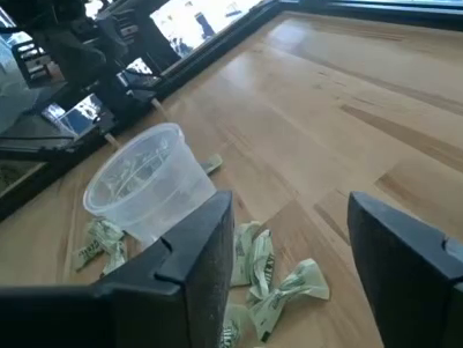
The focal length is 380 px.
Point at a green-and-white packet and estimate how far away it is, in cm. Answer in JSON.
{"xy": [306, 283], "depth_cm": 23.9}
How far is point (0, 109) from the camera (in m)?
0.74
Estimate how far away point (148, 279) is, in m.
0.06
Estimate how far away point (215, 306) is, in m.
0.08
